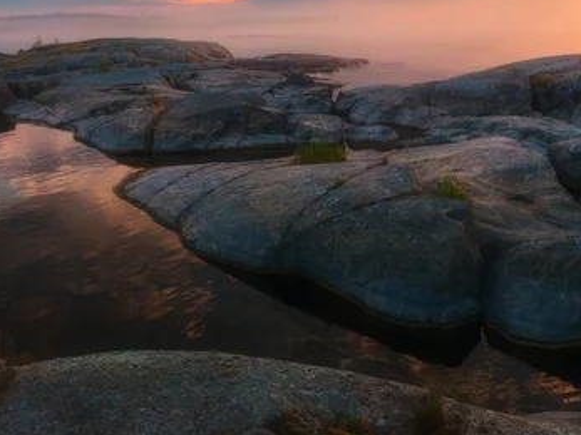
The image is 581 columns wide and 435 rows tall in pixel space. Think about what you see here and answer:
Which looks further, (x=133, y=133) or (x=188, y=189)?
(x=133, y=133)

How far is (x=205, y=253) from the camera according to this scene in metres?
18.6

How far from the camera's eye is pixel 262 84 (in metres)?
56.9

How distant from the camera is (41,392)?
8.88 metres

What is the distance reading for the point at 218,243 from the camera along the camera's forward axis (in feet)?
60.6

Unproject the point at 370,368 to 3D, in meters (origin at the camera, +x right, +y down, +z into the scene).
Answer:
(1.95, 3.46, 12.69)

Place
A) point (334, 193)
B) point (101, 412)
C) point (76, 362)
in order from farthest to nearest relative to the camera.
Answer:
point (334, 193) > point (76, 362) > point (101, 412)

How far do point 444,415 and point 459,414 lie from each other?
0.48 m

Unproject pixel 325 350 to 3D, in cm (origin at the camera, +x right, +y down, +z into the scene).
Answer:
(95, 319, 1347)

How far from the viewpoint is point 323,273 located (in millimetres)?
16050

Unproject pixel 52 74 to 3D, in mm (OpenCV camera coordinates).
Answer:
(-26299, -16463, 62592)

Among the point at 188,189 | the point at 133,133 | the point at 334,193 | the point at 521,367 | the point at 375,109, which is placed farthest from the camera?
the point at 375,109

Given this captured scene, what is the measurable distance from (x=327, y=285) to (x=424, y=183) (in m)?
4.81

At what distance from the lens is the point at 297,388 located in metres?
8.70

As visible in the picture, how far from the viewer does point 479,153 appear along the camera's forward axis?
20.8 metres

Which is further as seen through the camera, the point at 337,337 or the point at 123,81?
the point at 123,81

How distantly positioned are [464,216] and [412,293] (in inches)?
112

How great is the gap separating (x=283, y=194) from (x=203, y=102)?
20.1 meters

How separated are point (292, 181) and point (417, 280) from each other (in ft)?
21.8

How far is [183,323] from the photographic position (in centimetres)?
1501

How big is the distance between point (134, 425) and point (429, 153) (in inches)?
671

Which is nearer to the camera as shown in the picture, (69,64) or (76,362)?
(76,362)

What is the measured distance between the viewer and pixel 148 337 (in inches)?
570
